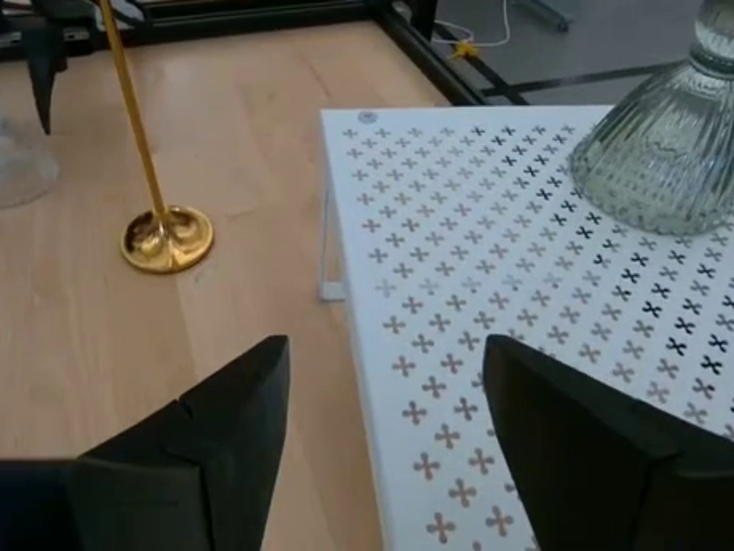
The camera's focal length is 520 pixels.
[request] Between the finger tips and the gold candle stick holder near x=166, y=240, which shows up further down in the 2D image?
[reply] the finger tips
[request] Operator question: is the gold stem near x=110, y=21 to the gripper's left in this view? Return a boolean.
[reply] true
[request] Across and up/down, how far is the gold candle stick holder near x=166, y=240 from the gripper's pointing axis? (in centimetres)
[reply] left: 13.5 cm, then down: 5.9 cm
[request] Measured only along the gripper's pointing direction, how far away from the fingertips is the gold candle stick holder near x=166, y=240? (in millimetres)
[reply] 267 mm
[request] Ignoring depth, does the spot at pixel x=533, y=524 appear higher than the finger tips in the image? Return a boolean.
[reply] false
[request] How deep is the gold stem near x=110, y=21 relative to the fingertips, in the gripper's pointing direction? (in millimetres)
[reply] 207 mm
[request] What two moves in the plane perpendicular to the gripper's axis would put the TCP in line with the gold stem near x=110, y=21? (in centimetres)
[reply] left: 13.1 cm, then up: 8.3 cm
